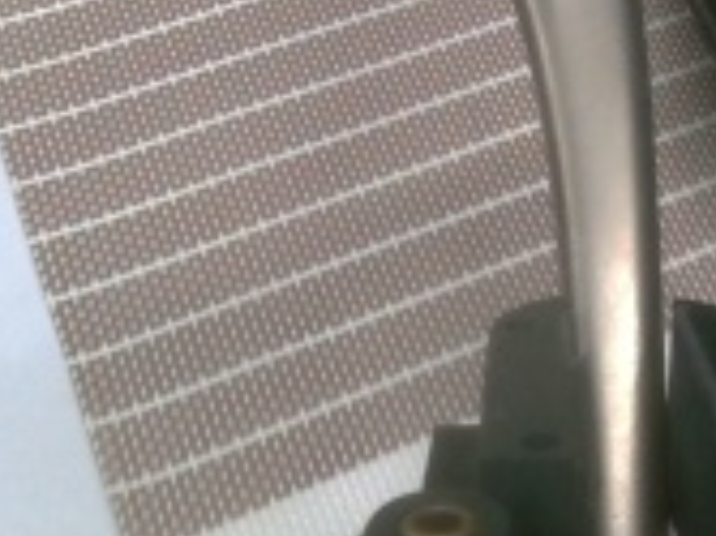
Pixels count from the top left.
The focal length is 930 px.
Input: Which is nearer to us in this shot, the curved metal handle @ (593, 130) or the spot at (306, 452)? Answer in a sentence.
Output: In this photo, of the curved metal handle @ (593, 130) and the spot at (306, 452), the one closer to the camera is the curved metal handle @ (593, 130).
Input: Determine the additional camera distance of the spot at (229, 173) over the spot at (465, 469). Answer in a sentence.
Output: Taking the spot at (465, 469) as the reference, the spot at (229, 173) is farther away by 104 millimetres.
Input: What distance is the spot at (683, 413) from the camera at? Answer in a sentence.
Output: The range from the camera to the spot at (683, 413) is 83 millimetres.
